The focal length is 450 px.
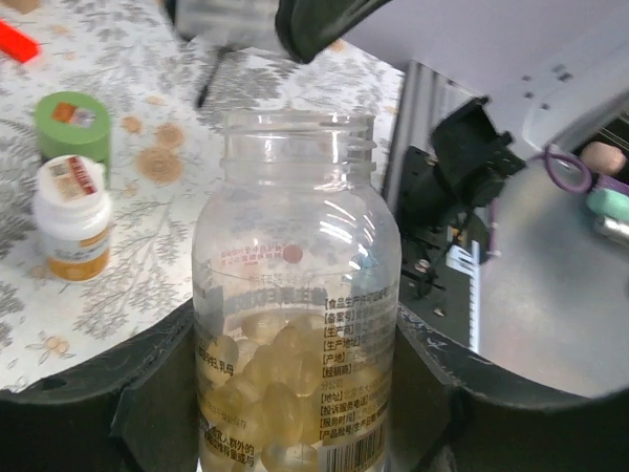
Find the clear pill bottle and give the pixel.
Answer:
(295, 274)

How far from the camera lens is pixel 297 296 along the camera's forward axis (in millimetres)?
91

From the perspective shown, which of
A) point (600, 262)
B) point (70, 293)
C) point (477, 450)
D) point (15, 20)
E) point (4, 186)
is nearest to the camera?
point (477, 450)

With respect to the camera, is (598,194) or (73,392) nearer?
(73,392)

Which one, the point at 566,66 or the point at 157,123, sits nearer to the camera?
the point at 566,66

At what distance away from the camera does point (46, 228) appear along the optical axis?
0.954ft

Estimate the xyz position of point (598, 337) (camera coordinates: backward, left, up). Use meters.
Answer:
(-0.569, -0.356, -0.127)

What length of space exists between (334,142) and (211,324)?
4.7 centimetres

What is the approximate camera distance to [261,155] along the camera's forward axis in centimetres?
9.1

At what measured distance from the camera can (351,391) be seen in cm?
9.7

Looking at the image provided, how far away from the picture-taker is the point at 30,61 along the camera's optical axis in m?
0.450

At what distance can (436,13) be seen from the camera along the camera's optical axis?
0.683 meters

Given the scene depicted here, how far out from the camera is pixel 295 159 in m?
0.091

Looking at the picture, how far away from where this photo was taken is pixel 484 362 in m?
0.090

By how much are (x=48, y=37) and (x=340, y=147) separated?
518mm

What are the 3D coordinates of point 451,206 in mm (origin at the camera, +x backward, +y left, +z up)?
(-499, -150, 33)

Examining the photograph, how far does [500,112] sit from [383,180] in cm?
17.2

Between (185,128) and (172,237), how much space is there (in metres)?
0.138
